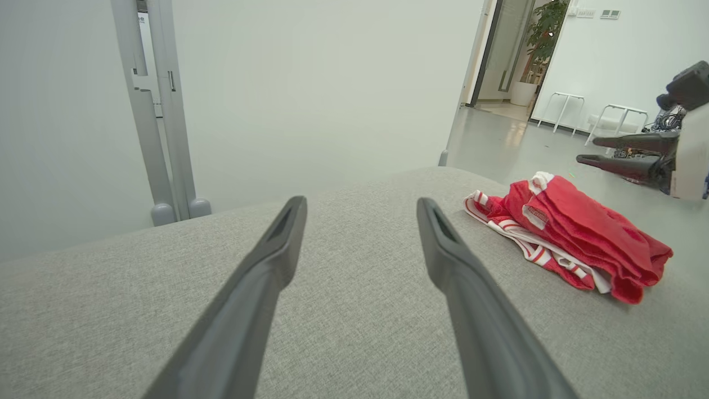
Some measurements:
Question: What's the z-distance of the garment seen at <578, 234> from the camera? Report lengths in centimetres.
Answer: 29.4 cm

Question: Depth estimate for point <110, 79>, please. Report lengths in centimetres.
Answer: 43.8 cm

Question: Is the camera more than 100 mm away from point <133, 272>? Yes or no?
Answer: yes

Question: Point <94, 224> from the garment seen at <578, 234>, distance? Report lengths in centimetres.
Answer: 77.4 cm

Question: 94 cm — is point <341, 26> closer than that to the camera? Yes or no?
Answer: yes

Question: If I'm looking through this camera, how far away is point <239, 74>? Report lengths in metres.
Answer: 0.549 m

